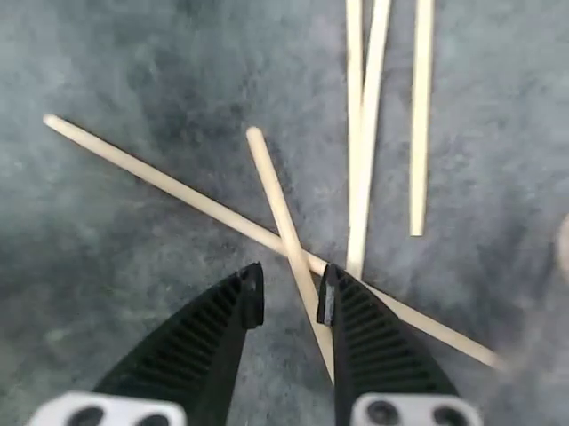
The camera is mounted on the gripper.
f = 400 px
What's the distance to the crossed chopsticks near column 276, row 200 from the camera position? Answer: Somewhere near 6.0 in.
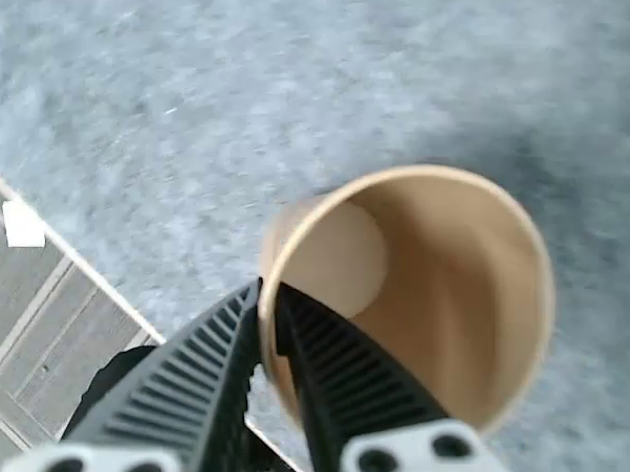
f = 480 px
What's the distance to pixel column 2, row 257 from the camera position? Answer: Somewhere near 42.5 in.
